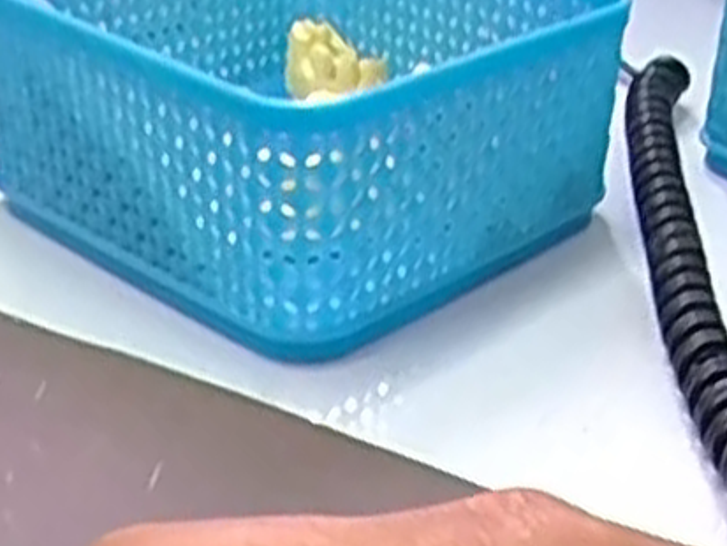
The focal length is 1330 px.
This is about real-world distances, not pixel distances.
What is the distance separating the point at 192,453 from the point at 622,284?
5.09 inches

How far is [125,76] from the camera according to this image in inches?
12.38

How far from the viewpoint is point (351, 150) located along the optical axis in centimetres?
29.2

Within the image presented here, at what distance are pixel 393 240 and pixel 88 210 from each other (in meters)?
0.082

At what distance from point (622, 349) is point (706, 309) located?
0.029 m

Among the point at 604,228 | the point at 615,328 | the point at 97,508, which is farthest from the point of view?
the point at 604,228

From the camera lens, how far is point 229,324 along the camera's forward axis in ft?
1.043

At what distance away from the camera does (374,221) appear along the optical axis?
1.002 ft

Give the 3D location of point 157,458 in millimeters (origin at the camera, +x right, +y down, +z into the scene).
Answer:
(-42, 38, 275)

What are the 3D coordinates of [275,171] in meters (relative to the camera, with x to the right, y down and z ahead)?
(-0.018, -0.021, 0.291)

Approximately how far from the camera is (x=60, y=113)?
33.9cm

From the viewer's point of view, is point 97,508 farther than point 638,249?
No

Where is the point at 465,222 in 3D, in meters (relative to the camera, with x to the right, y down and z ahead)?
(0.025, -0.012, 0.332)

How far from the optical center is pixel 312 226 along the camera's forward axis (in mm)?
296

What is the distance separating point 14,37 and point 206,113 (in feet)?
0.230

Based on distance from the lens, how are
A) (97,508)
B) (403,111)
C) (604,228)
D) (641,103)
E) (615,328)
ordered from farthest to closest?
(641,103)
(604,228)
(615,328)
(403,111)
(97,508)

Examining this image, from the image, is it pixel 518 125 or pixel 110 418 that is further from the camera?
pixel 518 125

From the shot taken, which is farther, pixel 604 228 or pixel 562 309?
pixel 604 228

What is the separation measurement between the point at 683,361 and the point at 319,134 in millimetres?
97

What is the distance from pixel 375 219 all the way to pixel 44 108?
93mm

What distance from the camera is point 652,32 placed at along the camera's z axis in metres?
0.645

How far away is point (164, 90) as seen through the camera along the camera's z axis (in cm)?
30.5

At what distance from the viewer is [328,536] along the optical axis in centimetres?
14.1
